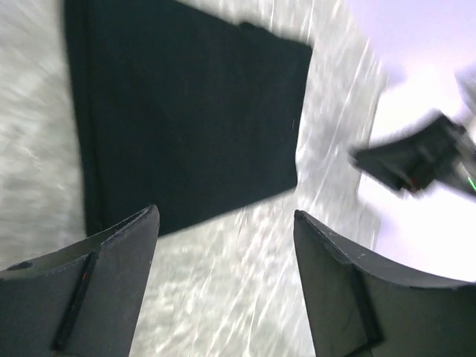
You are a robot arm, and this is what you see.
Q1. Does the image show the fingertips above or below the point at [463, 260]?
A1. above

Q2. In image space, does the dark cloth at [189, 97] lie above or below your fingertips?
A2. above

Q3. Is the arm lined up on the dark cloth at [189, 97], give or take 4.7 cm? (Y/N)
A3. N

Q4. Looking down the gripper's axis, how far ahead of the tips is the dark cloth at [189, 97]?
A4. 18.3 cm

